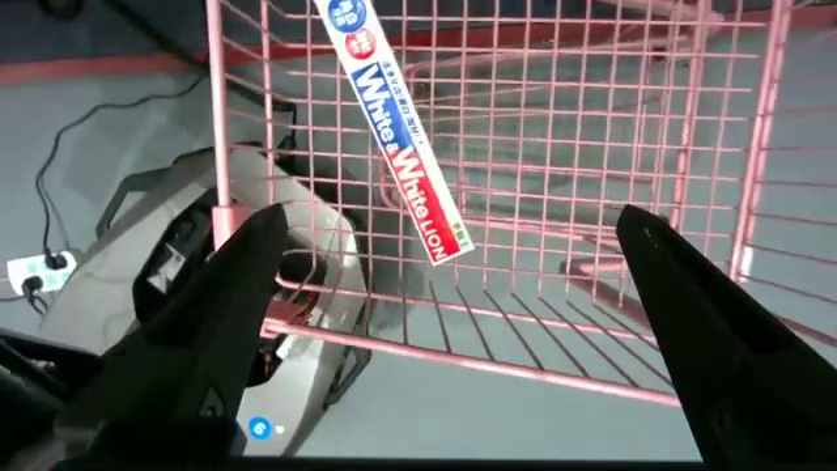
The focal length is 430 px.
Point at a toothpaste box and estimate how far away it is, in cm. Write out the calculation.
Location: (398, 131)
Edge pixels: (373, 134), (416, 115)
Size in the image = √((416 - 373)² + (134 - 115)²) = 47 px
Actual size ≈ 3.3 cm
Distance = focal length × actual size / size in the image = 430 × 3.3 / 47 = 30.2 cm
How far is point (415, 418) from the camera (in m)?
0.984
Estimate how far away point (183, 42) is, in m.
0.816
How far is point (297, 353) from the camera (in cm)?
76.2
